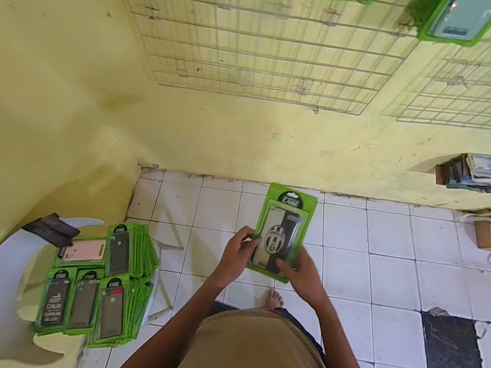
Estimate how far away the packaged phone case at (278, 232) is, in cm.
50.0
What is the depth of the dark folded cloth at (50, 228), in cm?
84.2
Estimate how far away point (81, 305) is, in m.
0.80
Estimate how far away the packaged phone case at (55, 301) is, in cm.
81.3
